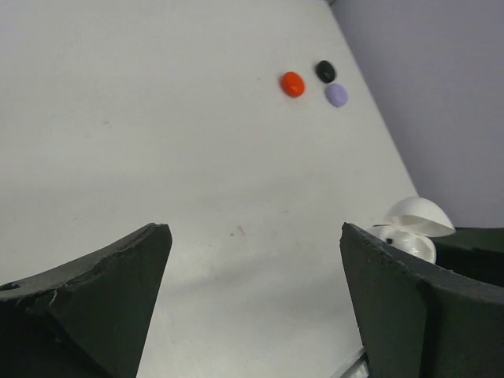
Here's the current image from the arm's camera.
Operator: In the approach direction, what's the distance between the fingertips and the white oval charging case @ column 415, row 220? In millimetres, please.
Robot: 19 millimeters
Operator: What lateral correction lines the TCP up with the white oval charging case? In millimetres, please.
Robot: 92 millimeters to the right
